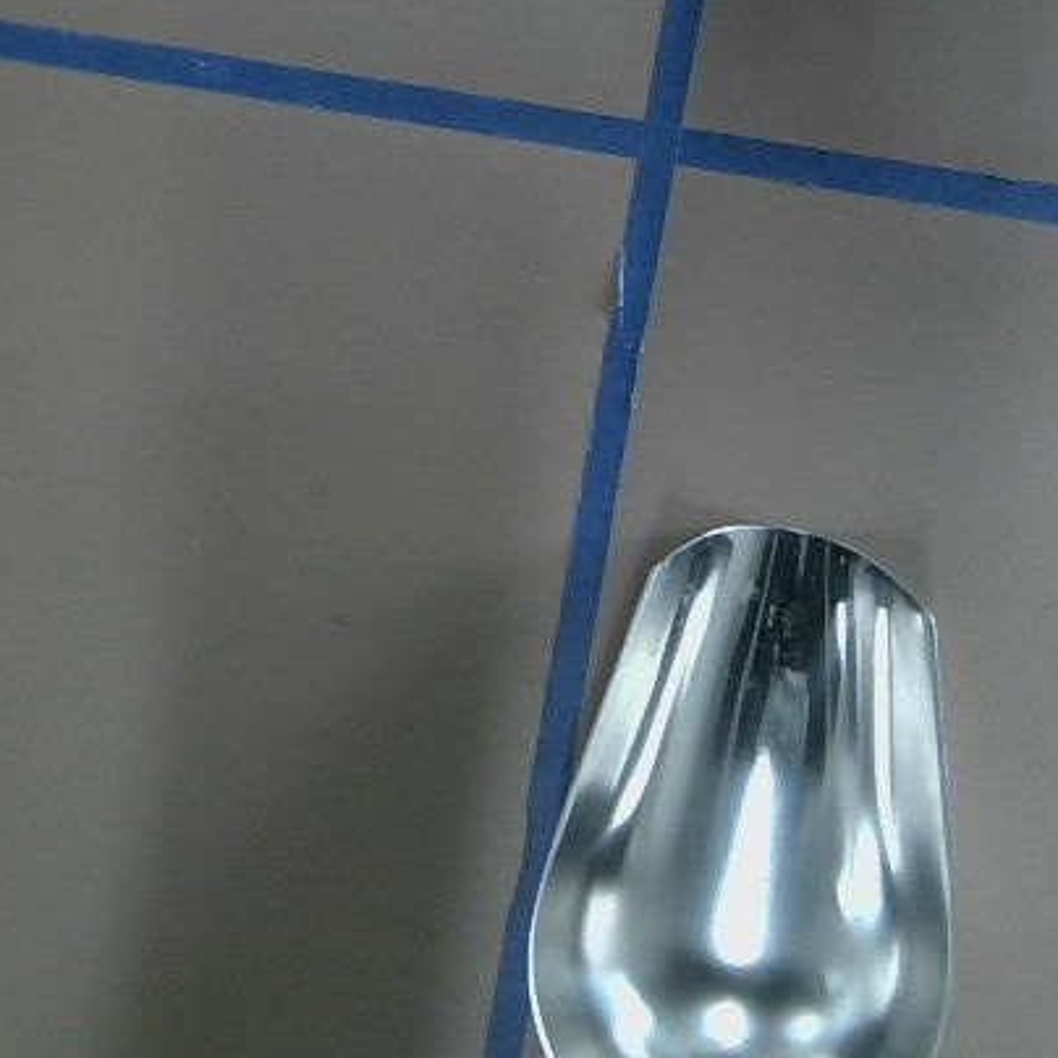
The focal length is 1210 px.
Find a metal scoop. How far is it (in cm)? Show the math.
Position in the image: (745, 894)
Opposite edges: (572, 792), (941, 792)
Apparent size = 941 - 572 = 369 px
True size ≈ 9.2 cm
Depth = focal length * true size / apparent size = 1210 * 9.2 / 369 = 30.2 cm
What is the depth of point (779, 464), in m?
0.32
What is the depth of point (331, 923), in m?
0.33
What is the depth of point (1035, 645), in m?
0.32
